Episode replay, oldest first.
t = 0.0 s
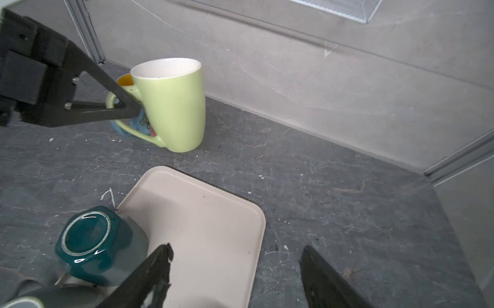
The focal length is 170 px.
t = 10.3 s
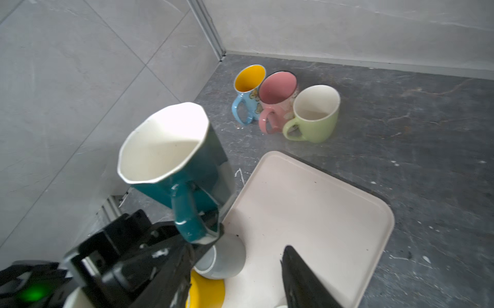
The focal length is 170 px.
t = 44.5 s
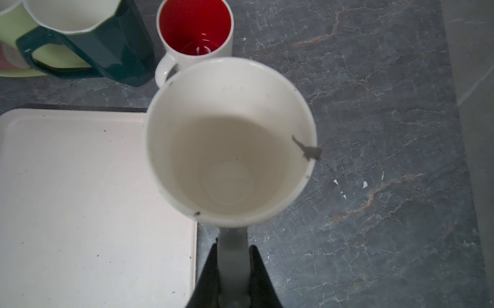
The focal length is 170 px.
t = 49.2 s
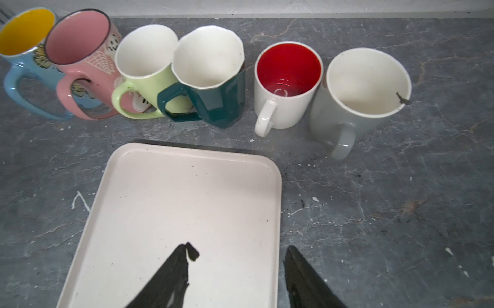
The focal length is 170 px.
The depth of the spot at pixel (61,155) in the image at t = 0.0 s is 381 millimetres.
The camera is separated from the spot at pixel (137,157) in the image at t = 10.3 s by 159 millimetres.
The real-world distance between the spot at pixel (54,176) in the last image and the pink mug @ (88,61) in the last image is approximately 210 millimetres.
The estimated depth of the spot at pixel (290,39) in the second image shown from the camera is 541 millimetres.
